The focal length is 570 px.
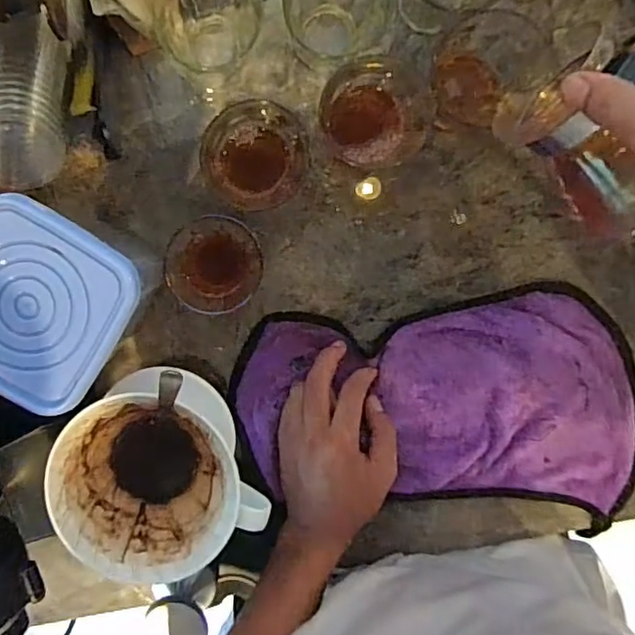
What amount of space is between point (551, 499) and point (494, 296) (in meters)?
0.182

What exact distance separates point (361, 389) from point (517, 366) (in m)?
0.136

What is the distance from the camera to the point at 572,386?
0.532 m

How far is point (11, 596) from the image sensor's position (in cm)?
33.6

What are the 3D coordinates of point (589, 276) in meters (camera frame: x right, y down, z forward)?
(0.214, -0.038, 0.527)

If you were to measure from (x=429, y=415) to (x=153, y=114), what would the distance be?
0.351 metres

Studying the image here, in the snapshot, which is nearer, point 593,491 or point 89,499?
point 89,499

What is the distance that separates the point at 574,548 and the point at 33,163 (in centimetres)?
55.3

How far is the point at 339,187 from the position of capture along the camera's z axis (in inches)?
19.37

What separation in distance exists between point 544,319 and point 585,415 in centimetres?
8.9

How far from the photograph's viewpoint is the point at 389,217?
503 mm

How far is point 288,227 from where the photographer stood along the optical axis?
493 millimetres

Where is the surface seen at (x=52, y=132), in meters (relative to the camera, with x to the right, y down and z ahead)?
(-0.159, -0.112, 0.313)

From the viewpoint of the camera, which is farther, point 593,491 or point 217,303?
point 593,491

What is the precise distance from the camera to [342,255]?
504mm

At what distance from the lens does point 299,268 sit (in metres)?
0.502

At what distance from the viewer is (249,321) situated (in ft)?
1.647

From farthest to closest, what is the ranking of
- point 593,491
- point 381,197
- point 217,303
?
point 593,491 > point 381,197 > point 217,303

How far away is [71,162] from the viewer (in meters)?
0.329

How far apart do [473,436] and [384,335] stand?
113 mm

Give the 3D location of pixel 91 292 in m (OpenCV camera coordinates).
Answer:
(-0.128, -0.015, 0.303)

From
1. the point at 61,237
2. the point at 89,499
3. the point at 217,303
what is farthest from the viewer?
the point at 217,303

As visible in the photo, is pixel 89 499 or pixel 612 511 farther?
pixel 612 511
